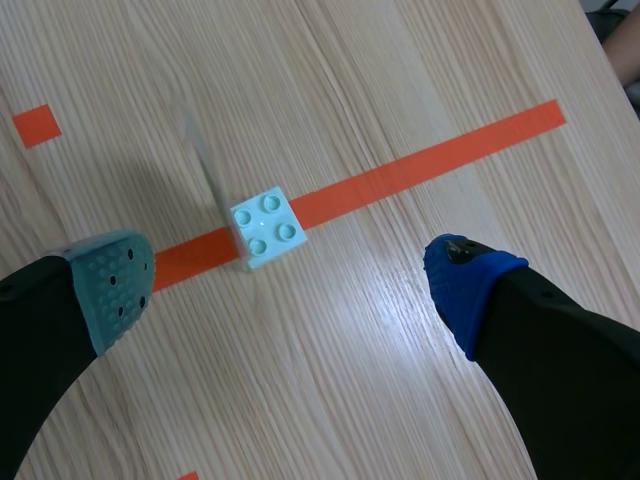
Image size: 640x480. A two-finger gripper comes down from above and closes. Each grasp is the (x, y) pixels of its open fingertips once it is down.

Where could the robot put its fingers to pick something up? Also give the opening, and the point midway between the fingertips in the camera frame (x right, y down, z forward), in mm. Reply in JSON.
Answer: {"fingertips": [[222, 253], [305, 214]], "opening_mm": 52, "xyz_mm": [-35, -3, 224]}

